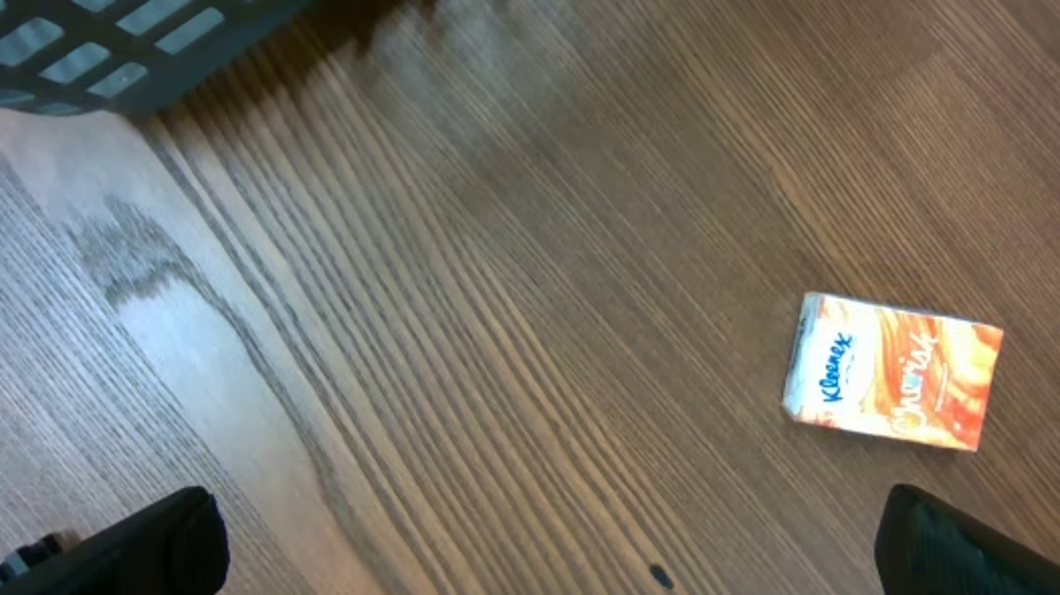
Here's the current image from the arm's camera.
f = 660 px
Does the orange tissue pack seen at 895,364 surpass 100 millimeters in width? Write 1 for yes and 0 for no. 0
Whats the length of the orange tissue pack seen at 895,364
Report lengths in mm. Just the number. 74
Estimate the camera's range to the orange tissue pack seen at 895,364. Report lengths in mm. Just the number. 256
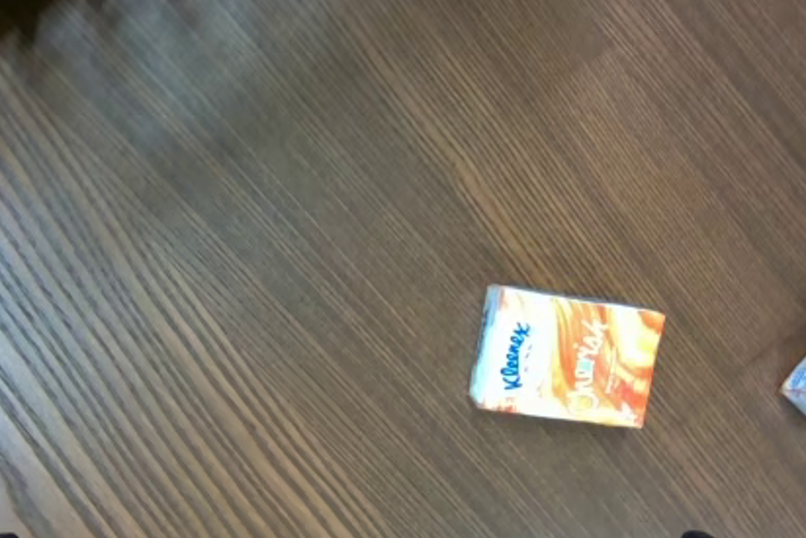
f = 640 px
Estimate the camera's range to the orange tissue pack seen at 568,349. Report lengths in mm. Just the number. 263
